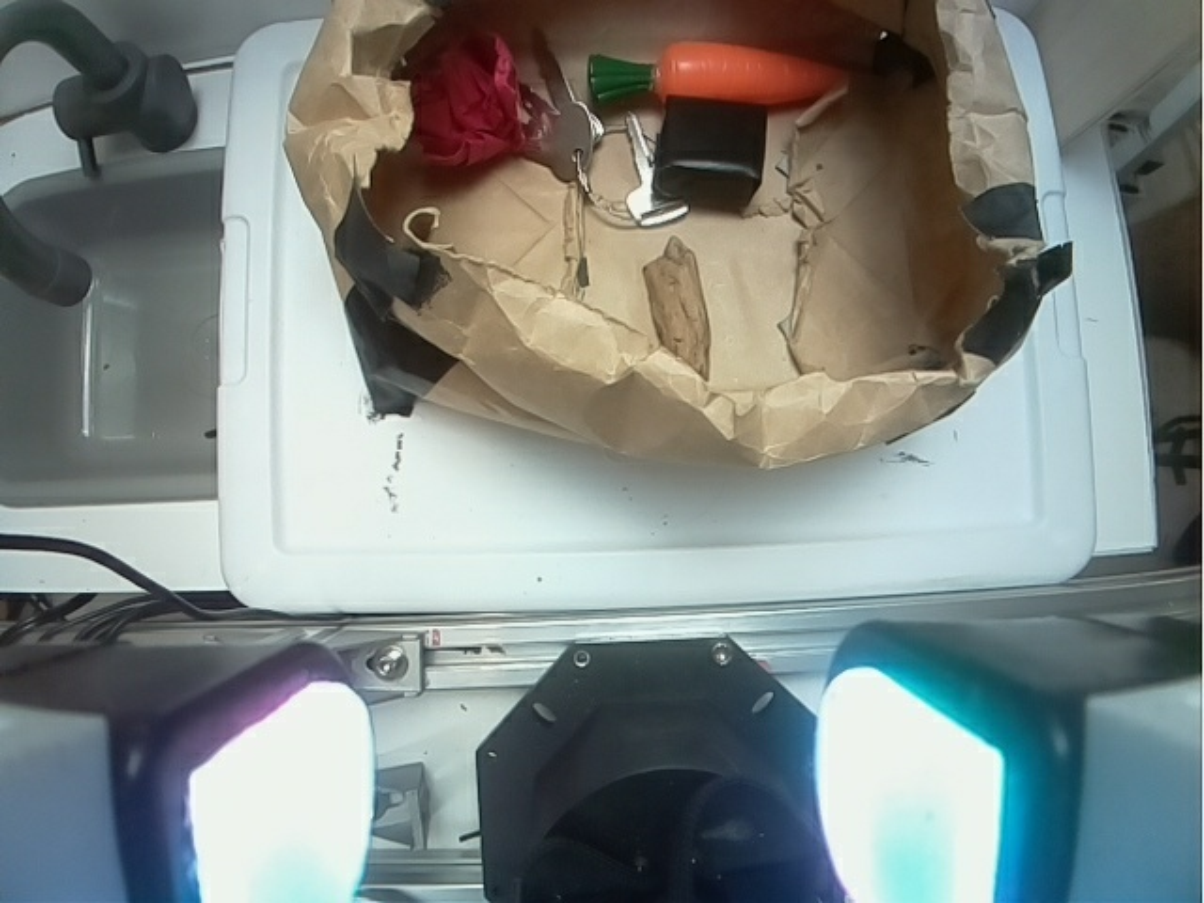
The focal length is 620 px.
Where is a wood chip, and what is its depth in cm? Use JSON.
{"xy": [678, 311], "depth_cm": 28.5}
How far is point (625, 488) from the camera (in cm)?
28.7
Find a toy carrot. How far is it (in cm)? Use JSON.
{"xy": [723, 76], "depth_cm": 27.8}
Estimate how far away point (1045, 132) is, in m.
0.279
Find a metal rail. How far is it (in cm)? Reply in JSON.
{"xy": [546, 633], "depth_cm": 28.5}
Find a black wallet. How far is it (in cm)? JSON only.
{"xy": [708, 153], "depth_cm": 26.8}
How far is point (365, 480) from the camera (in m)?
0.292
